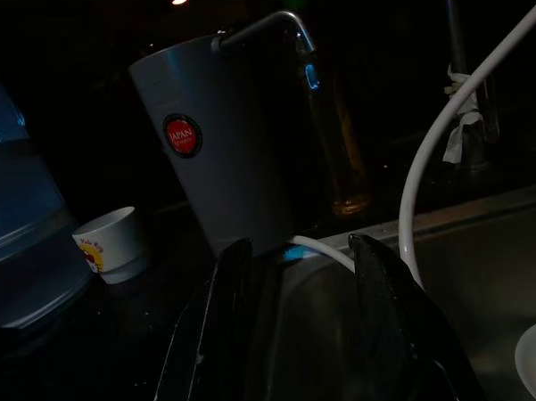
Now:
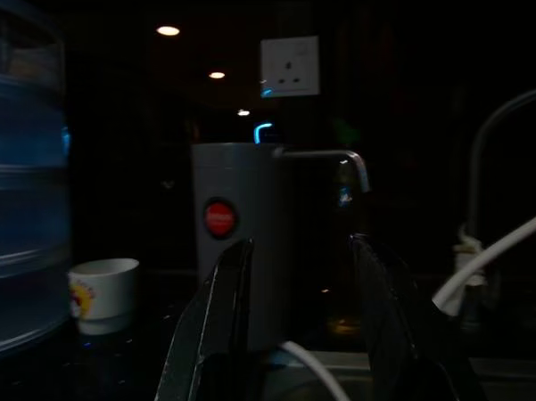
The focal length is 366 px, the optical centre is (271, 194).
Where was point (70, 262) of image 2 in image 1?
[73, 225]
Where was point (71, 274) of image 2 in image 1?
[74, 236]
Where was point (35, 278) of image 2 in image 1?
[42, 249]
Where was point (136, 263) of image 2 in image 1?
[131, 209]
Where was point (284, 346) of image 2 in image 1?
[293, 241]
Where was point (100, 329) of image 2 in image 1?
[122, 276]
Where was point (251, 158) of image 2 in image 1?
[189, 59]
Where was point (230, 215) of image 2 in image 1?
[190, 129]
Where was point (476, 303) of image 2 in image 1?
[481, 142]
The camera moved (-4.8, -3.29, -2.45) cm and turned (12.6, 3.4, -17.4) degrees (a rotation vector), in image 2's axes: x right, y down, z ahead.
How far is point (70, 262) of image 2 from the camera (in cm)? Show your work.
Match in image 1: (73, 225)
Lens distortion: small
Without the rotation = (73, 225) rotated by (-12.6, -3.4, 17.4) degrees = (26, 241)
Shift in x = 26 - 70 = -44 px
Pixels from centre = 26 - 271 = -245 px
Depth = (focal length * move right - pixels from centre * move ahead) / shift = (366 * (-4.8) - (-245) * (-2.45)) / (-44) = (-1756.8 - 600.25) / (-44) = -2357.05 / (-44) = 53.6 cm
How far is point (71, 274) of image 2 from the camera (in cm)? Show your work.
Match in image 1: (74, 236)
Lens distortion: small
Without the rotation = (74, 236) rotated by (-12.6, -3.4, 17.4) degrees = (22, 253)
Shift in x = 22 - 71 = -49 px
Pixels from centre = 22 - 271 = -249 px
Depth = (focal length * move right - pixels from centre * move ahead) / shift = (366 * (-4.8) - (-249) * (-2.45)) / (-49) = (-1756.8 - 610.05) / (-49) = -2366.85 / (-49) = 48.3 cm
